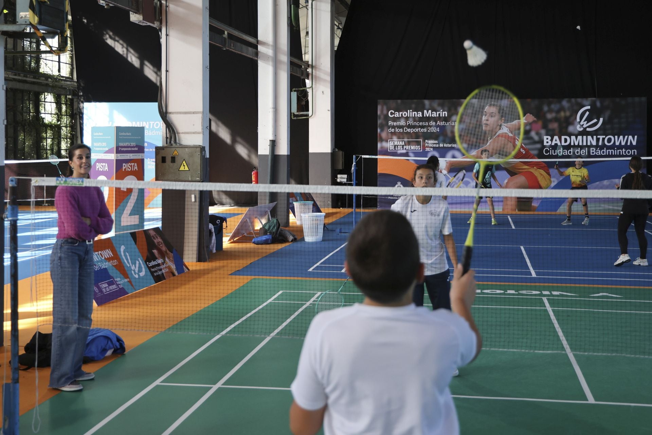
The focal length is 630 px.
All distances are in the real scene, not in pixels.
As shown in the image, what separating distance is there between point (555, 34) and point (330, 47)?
26.0 ft

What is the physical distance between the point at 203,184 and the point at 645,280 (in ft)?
26.7

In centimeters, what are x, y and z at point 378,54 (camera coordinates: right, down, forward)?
(197, -606, 2355)

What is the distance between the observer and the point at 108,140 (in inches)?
501

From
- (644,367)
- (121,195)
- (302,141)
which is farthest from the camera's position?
(302,141)

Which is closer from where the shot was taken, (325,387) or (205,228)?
(325,387)

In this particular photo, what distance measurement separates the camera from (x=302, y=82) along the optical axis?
2291 cm

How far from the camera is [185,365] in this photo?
19.6ft

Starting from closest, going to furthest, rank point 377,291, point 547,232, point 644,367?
point 377,291
point 644,367
point 547,232

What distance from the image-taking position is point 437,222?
209 inches

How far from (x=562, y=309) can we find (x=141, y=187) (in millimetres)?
5783

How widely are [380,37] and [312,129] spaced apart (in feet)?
14.3

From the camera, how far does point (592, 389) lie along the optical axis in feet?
17.4

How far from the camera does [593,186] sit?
21.6 m

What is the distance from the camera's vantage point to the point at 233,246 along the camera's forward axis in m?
14.2

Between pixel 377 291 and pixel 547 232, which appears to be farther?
pixel 547 232

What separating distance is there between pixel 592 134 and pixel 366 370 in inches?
871

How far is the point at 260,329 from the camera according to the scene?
7.16 m

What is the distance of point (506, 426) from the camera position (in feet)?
15.1

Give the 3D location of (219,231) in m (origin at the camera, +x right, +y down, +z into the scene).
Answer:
(-2.22, 0.29, 13.12)

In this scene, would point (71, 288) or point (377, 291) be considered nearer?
point (377, 291)

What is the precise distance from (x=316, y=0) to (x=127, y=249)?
1481cm

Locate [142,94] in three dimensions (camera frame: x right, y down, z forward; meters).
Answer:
(-7.29, -4.90, 25.11)
